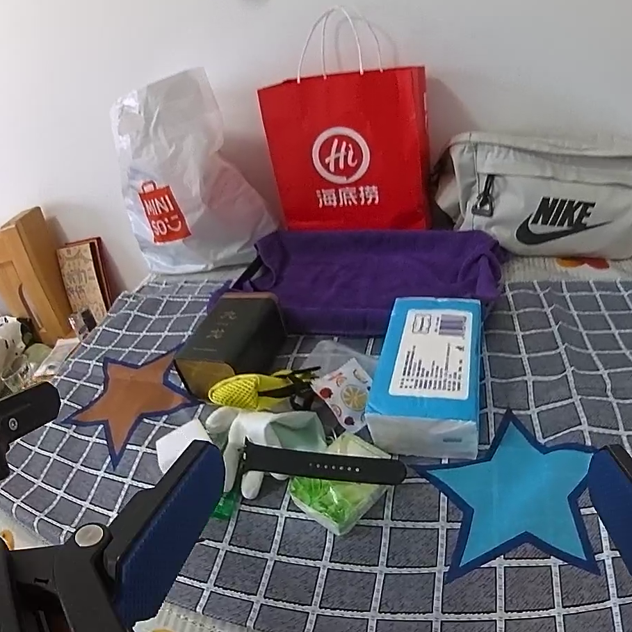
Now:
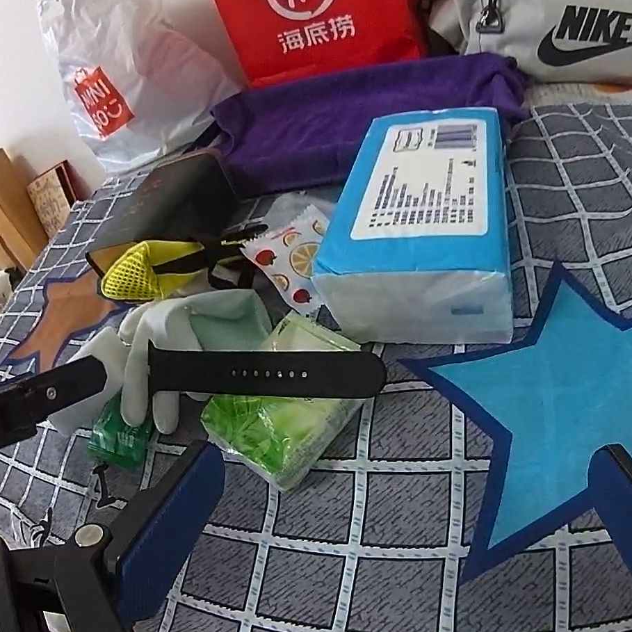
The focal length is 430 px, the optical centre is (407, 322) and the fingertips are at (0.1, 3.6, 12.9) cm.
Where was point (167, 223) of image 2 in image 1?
[244, 350]
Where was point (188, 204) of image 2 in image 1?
[257, 337]
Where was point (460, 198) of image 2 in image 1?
[453, 374]
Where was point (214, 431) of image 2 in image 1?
[297, 498]
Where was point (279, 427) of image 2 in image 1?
[341, 498]
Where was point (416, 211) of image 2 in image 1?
[427, 380]
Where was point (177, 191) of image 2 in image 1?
[251, 326]
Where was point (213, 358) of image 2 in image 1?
[296, 454]
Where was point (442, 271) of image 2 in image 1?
[441, 419]
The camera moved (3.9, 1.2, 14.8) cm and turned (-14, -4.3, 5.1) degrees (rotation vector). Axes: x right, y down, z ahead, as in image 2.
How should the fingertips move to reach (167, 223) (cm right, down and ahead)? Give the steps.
In image 1: (244, 350)
Lens distortion: too large to triangulate
Depth ≈ 26.4 cm
Right of the camera ≈ -17.0 cm
Down from the camera ≈ -7.0 cm
From the fingertips = (right, down, depth) - fingertips = (-17.0, -7.0, 26.4) - (0.1, 3.6, 12.9) = (-17.1, -10.6, 13.5) cm
Would the fingertips close on that exact spot? no
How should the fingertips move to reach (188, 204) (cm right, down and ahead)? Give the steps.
In image 1: (257, 337)
Lens distortion: too large to triangulate
Depth ≈ 28.3 cm
Right of the camera ≈ -16.4 cm
Down from the camera ≈ -8.9 cm
From the fingertips = (right, down, depth) - fingertips = (-16.4, -8.9, 28.3) - (0.1, 3.6, 12.9) = (-16.5, -12.5, 15.4) cm
Would the fingertips close on that exact spot? no
